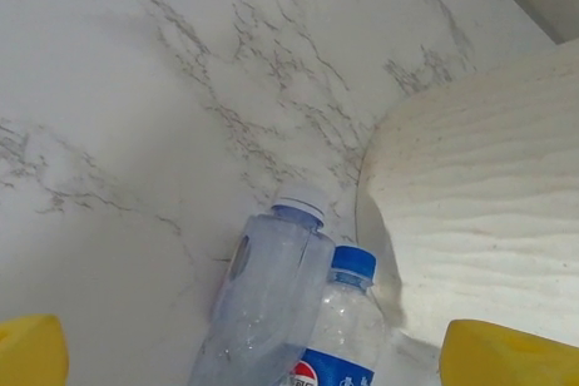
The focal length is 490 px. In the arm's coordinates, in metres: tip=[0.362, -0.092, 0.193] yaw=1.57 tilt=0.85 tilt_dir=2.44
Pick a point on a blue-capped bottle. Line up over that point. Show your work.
Blue-capped bottle: pixel (332, 381)
Spot straight below the gripper: (40, 276)
Offset right in the image ~ 0.147 m
Offset up in the image ~ -0.061 m
Image right, in the arm's axes = (cos(yaw), sin(yaw)) = (cos(1.57), sin(1.57)) = (0.001, 1.000)
Image up, in the arm's axes = (-sin(yaw), cos(yaw)) = (-1.000, 0.001)
Move = offset right * image right + offset up * image up = 0.147 * (0.001, 1.000) + (-0.061) * (-1.000, 0.001) = (0.061, 0.147) m
Target = tip + move = (0.362, -0.092) + (0.061, 0.147) = (0.423, 0.055) m
Distance to move = sqrt(0.061**2 + 0.147**2) = 0.159 m
Lined up before moving (within 0.02 m)? 0.159 >= 0.02, so no
